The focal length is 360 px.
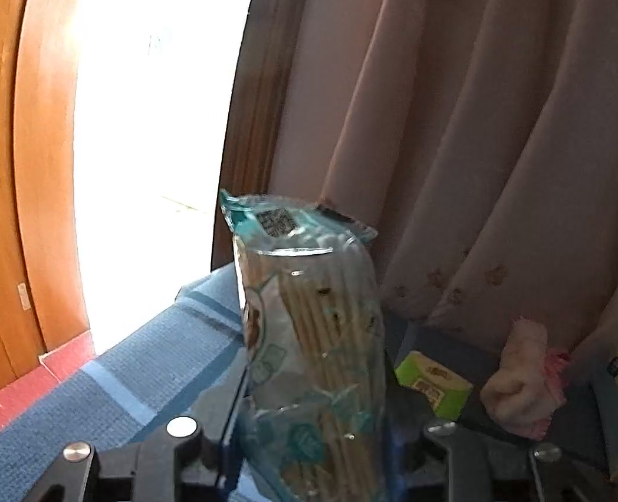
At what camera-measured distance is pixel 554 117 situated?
0.578 ft

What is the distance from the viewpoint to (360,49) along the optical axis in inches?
10.51

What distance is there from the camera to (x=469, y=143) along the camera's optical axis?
214 millimetres

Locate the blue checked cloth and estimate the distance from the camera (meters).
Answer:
(158, 396), 0.181 meters

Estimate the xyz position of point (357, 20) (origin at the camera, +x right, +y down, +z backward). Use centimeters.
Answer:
(4.0, -19.6, -25.9)

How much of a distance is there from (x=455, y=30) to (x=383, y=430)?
0.232 metres

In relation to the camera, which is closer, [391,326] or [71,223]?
[391,326]

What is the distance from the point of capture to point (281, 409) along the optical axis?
0.088 meters

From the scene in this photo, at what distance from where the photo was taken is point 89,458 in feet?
0.199

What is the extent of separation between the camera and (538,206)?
0.696 feet

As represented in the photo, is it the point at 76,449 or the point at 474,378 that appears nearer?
the point at 76,449

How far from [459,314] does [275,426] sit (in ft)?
0.775

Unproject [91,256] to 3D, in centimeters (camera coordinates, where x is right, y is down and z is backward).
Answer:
(-69.8, 0.9, -100.5)

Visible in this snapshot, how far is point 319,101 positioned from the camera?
0.302 meters

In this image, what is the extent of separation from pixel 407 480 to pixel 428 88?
0.230m

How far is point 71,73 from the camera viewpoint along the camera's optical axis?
0.740 meters

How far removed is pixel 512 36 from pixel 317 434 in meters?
0.237
